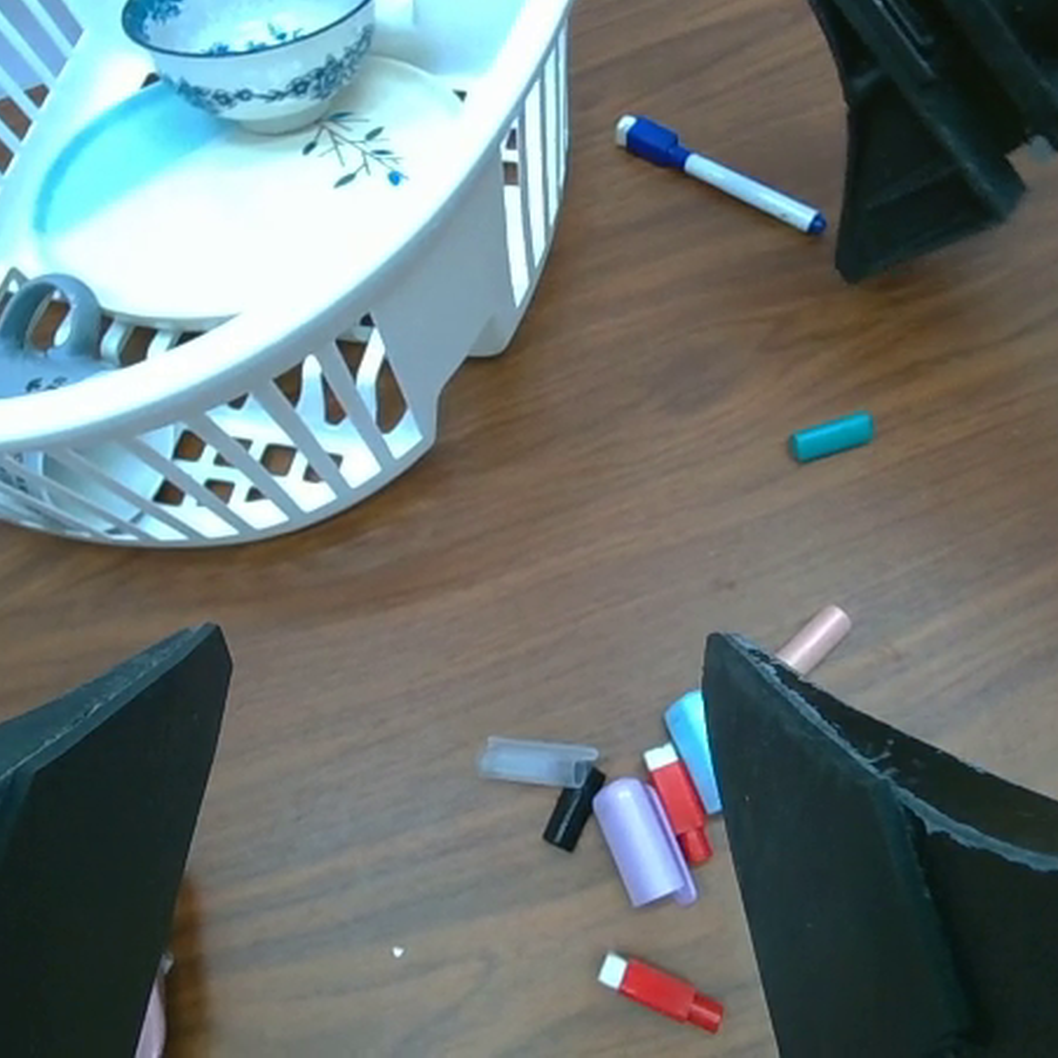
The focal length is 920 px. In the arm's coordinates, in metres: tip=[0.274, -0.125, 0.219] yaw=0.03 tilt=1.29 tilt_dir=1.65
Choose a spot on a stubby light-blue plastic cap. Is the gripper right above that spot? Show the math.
Stubby light-blue plastic cap: at (676, 719)
Where the gripper would land: (576, 803)
Error right in the picture ≈ 0.038 m
Error up in the picture ≈ 0.027 m
Picture right, in the arm's axes = (cos(yaw), sin(yaw)) = (cos(0.03), sin(0.03)) = (1.000, 0.030)
Picture up, in the arm's axes = (-sin(yaw), cos(yaw)) = (-0.030, 1.000)
Move = error right × picture right + error up × picture up = 0.038 × (1.000, 0.030) + 0.027 × (-0.030, 1.000) = (0.037, 0.028) m
Goal = tip + move = (0.274, -0.125) + (0.037, 0.028) = (0.311, -0.097) m
Length of the move = √(0.037² + 0.028²) = 0.046 m
Lined up (within 0.02 m)? 0.046 ≥ 0.02, so no
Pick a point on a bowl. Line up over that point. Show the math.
Bowl: at (254, 26)
Where the gripper would land: (576, 803)
Error right in the picture ≈ -0.144 m
Error up in the picture ≈ 0.371 m
Picture right, in the arm's axes = (cos(yaw), sin(yaw)) = (cos(0.03), sin(0.03)) = (1.000, 0.030)
Picture up, in the arm's axes = (-sin(yaw), cos(yaw)) = (-0.030, 1.000)
Move = error right × picture right + error up × picture up = -0.144 × (1.000, 0.030) + 0.371 × (-0.030, 1.000) = (-0.155, 0.367) m
Goal = tip + move = (0.274, -0.125) + (-0.155, 0.367) = (0.119, 0.242) m
Length of the move = √((-0.155)² + 0.367²) = 0.398 m
Lined up before the move (within 0.02 m)? 0.398 ≥ 0.02, so no
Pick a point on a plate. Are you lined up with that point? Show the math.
Plate: at (198, 224)
Where the gripper would land: (576, 803)
Error right in the picture ≈ -0.161 m
Error up in the picture ≈ 0.254 m
Picture right, in the arm's axes = (cos(yaw), sin(yaw)) = (cos(0.03), sin(0.03)) = (1.000, 0.030)
Picture up, in the arm's axes = (-sin(yaw), cos(yaw)) = (-0.030, 1.000)
Move = error right × picture right + error up × picture up = -0.161 × (1.000, 0.030) + 0.254 × (-0.030, 1.000) = (-0.169, 0.249) m
Goal = tip + move = (0.274, -0.125) + (-0.169, 0.249) = (0.105, 0.124) m
Length of the move = √((-0.169)² + 0.249²) = 0.301 m
Lined up (within 0.02 m)? 0.301 ≥ 0.02, so no
